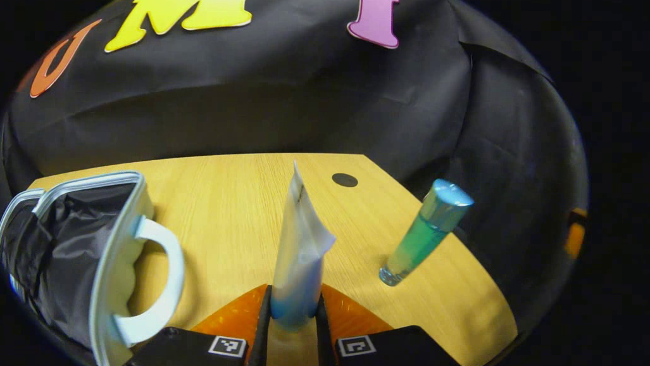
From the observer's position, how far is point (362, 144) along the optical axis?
0.531 meters

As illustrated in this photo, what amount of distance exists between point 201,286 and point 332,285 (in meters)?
0.134

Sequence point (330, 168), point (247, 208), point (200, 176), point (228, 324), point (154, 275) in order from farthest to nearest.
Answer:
point (330, 168), point (200, 176), point (247, 208), point (154, 275), point (228, 324)

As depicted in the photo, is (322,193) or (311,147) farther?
(311,147)

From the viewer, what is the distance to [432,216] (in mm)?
143

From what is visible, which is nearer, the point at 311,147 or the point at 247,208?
the point at 247,208

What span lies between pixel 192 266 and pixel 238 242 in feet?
0.214

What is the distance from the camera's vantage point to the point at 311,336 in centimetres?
12.2

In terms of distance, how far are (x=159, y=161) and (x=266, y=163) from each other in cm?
25.7

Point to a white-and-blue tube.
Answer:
[299,259]

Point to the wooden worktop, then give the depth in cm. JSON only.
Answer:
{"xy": [235, 204], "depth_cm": 26.6}

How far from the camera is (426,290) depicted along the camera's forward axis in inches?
7.42

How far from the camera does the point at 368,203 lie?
33.4 cm

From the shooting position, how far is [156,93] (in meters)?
0.258

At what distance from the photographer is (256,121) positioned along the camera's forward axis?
1.298 feet

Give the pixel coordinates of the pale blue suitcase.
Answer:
(111, 268)

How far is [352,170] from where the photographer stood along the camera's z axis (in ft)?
1.455

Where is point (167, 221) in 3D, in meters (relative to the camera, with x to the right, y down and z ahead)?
(-0.212, 0.055, 0.205)

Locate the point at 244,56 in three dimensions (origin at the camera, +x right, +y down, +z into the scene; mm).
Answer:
(-144, -292, 300)

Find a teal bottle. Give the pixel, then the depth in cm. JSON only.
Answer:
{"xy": [421, 232], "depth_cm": 15.4}

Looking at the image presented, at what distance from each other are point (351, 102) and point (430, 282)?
0.442m
